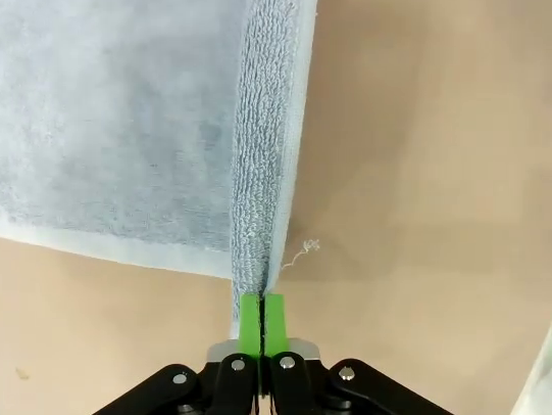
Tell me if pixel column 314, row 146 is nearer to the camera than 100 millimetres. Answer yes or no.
no
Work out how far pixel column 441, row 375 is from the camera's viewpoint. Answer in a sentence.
Pixel column 441, row 375 sits 247 millimetres from the camera.
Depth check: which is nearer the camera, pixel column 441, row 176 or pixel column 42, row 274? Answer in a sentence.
Comparing pixel column 441, row 176 and pixel column 42, row 274, the smaller distance from the camera belongs to pixel column 441, row 176.
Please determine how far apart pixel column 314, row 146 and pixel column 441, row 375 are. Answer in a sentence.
Pixel column 441, row 375 lies at a distance from pixel column 314, row 146 of about 198 millimetres.
